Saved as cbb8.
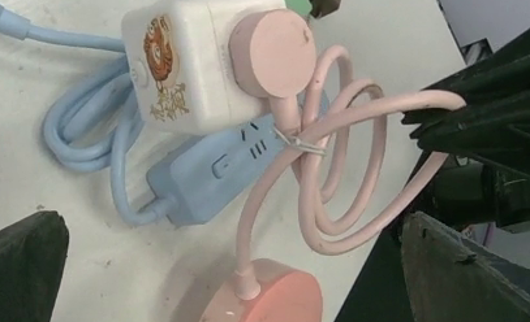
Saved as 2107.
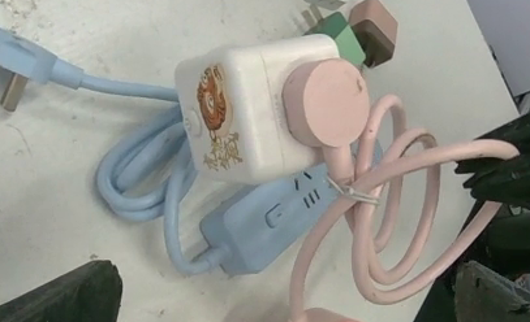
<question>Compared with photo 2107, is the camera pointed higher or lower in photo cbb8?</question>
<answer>lower</answer>
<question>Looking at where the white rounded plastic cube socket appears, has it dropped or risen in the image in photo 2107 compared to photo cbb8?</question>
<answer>dropped</answer>
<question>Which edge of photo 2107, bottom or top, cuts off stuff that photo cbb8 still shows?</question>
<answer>bottom</answer>
